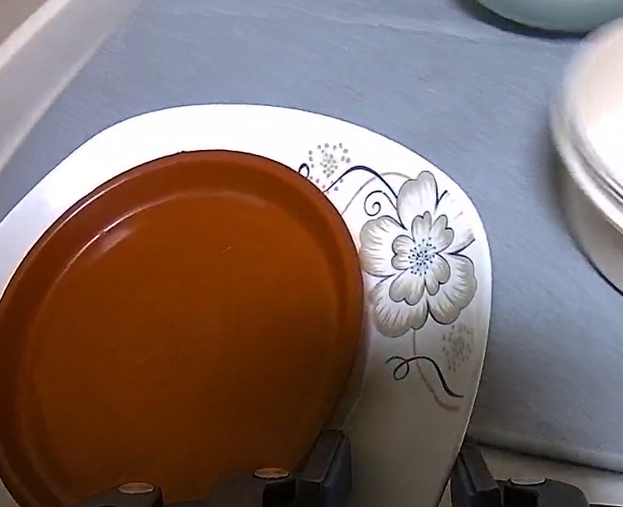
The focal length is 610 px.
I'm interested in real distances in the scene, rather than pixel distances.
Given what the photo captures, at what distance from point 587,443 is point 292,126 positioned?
13.8cm

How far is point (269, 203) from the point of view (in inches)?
7.06

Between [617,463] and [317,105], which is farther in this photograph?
[317,105]

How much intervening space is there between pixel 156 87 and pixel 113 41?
71mm

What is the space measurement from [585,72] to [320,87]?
0.460 feet

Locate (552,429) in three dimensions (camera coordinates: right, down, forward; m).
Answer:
(0.075, 0.055, 0.177)

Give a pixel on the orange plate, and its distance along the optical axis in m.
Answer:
(176, 320), 0.176 m

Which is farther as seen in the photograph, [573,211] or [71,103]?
[71,103]

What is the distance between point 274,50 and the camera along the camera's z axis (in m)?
0.322

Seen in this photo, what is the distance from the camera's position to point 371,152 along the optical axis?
18.2cm

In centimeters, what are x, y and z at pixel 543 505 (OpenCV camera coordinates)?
(3.3, 3.6, 7.8)

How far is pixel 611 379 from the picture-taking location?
0.594 feet

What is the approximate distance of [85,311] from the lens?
18.5 centimetres

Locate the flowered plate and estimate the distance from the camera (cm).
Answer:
[424,263], 15.7 cm

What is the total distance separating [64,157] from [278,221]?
189 mm

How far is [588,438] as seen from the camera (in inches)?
6.78

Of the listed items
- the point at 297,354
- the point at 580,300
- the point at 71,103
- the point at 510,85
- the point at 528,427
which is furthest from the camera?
the point at 71,103

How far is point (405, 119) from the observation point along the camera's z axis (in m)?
0.270

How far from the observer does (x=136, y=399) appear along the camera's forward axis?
0.560 ft
